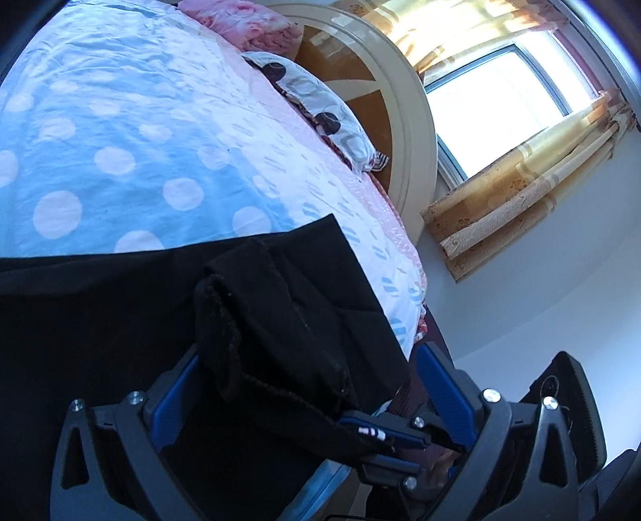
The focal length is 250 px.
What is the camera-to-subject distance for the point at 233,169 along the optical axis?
7.68 inches

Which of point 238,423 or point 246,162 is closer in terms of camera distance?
point 238,423

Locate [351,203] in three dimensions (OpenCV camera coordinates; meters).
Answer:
(0.058, -0.107, 0.362)

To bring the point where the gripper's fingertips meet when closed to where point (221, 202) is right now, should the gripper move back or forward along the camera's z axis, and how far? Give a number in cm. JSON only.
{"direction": "forward", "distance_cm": 3.8}

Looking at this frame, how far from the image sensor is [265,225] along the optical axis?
18.8 cm

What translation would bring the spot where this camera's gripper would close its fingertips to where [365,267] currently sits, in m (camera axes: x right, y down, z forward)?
(0.057, -0.042, 0.133)

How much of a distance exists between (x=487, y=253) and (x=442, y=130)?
0.63 meters

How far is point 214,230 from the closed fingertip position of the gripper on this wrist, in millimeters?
94

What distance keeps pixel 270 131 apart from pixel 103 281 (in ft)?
1.15

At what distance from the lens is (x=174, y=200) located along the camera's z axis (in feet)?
0.45

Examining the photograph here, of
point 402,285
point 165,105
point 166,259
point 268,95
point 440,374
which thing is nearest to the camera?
point 440,374

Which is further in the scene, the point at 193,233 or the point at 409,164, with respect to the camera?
the point at 409,164

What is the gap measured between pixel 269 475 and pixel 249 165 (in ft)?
0.81

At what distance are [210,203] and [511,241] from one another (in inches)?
43.08

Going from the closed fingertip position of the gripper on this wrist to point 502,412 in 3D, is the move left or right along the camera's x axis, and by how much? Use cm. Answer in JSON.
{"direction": "right", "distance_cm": 5.9}

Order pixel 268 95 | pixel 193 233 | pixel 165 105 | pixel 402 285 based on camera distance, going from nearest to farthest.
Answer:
1. pixel 193 233
2. pixel 165 105
3. pixel 402 285
4. pixel 268 95

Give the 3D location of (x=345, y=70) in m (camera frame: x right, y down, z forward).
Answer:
(0.149, -0.942, 0.838)

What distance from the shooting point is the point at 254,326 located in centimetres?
10.3

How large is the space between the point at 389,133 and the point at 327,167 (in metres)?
0.67

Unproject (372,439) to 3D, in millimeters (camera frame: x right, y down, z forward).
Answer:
(29, 81, 99)

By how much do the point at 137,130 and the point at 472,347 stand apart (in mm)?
1383

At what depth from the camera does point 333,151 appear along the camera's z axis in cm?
64.7

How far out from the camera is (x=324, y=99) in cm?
62.2

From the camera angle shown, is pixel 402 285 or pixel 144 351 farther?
pixel 402 285

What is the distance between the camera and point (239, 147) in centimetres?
22.6

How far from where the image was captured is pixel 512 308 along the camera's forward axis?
88.2 centimetres

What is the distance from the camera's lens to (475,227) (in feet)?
2.40
